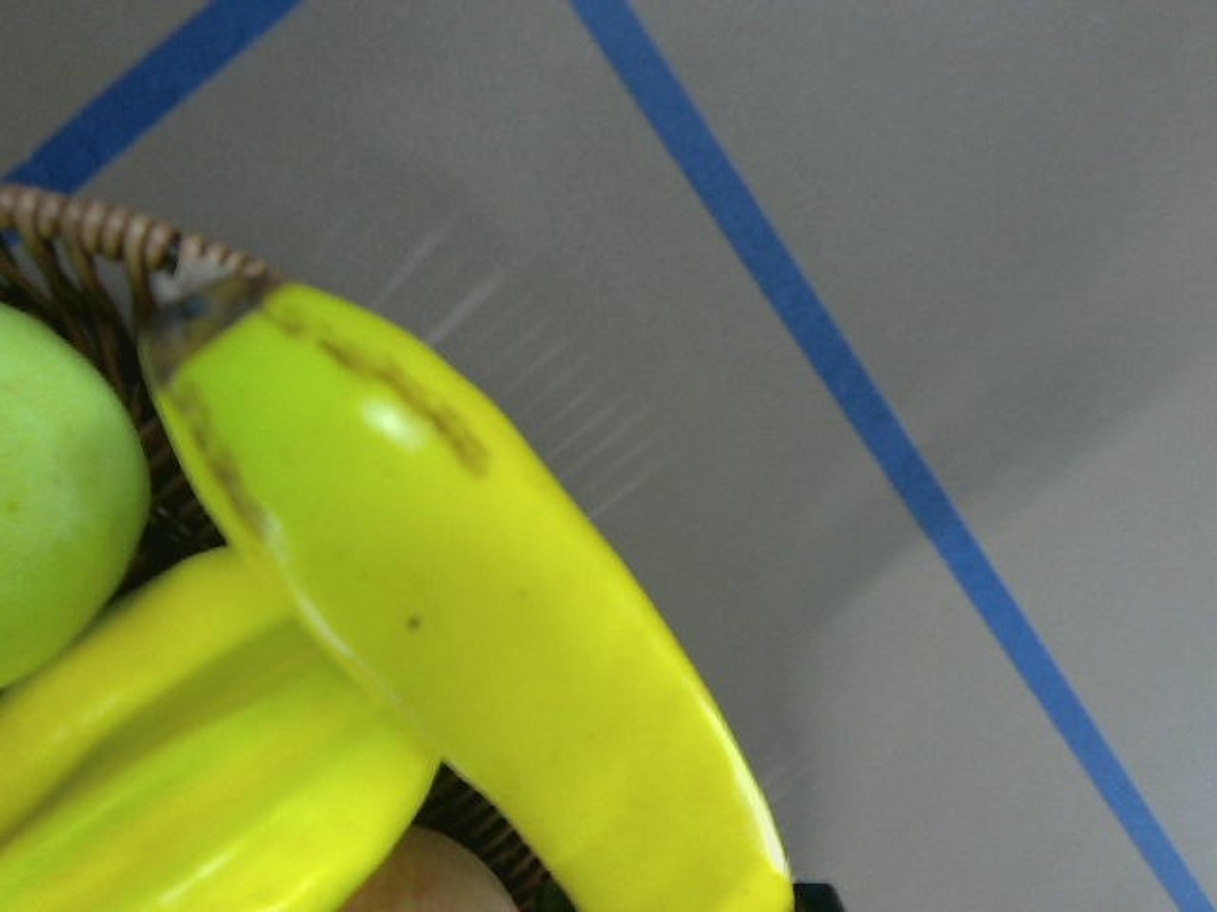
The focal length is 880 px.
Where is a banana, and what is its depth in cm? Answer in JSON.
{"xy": [345, 456], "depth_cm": 11.7}
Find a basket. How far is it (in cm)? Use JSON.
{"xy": [82, 261], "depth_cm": 14.5}
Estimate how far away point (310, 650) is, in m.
0.134
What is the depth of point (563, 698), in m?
0.126
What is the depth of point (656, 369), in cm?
20.7
